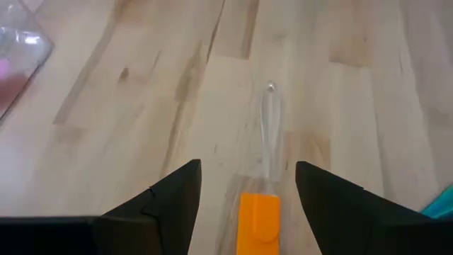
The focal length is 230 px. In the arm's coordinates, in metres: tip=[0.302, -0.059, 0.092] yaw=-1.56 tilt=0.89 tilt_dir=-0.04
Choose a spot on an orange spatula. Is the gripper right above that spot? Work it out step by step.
Orange spatula: pixel (258, 226)
Going straight down, the gripper lands at: (232, 214)
Error right in the image ≈ 0.021 m
Error up in the image ≈ -0.012 m
Image right, in the arm's axes = (cos(yaw), sin(yaw)) = (cos(-1.56), sin(-1.56)) = (0.011, -1.000)
Image up, in the arm's axes = (-sin(yaw), cos(yaw)) = (1.000, 0.011)
Move = error right · image right + error up · image up = 0.021 · (0.011, -1.000) + (-0.012) · (1.000, 0.011) = (-0.012, -0.021) m
Goal = tip + move = (0.302, -0.059) + (-0.012, -0.021) = (0.290, -0.080) m
Length of the move = √((-0.012)² + (-0.021)²) = 0.024 m
Lined up (within 0.02 m)? 0.024 ≥ 0.02, so no
